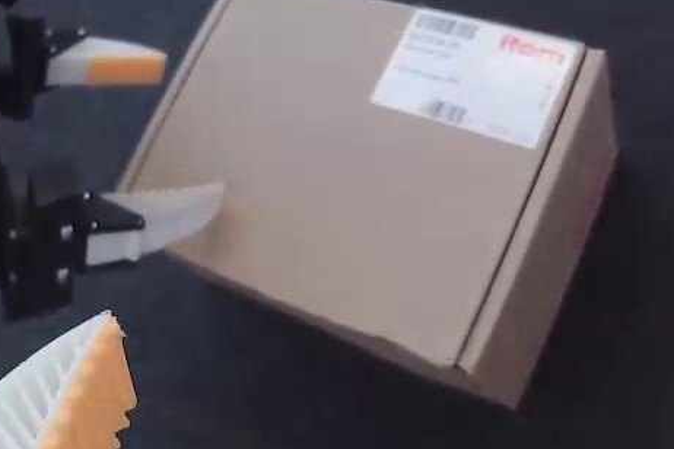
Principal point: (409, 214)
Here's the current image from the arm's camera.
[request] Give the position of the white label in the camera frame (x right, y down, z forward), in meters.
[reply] (0.022, -0.052, 0.290)
